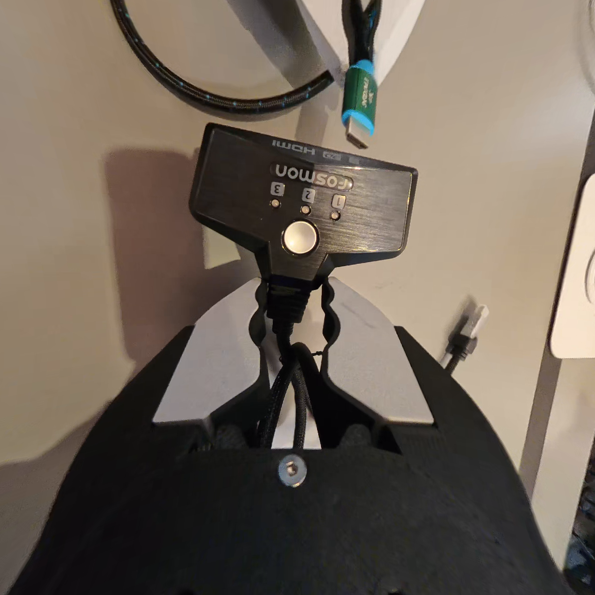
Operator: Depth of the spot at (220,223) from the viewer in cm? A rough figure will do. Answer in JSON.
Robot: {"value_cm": 11}
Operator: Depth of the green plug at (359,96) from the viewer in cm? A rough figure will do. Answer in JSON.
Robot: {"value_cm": 12}
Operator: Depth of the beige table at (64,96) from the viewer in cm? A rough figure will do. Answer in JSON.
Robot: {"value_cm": 12}
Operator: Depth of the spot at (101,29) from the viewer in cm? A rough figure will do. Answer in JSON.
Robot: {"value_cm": 13}
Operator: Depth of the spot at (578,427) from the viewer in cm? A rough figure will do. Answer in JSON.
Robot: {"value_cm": 37}
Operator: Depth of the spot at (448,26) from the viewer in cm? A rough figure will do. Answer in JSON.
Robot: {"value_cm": 20}
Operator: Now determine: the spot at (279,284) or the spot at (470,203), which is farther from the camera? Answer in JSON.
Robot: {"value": "spot at (470,203)"}
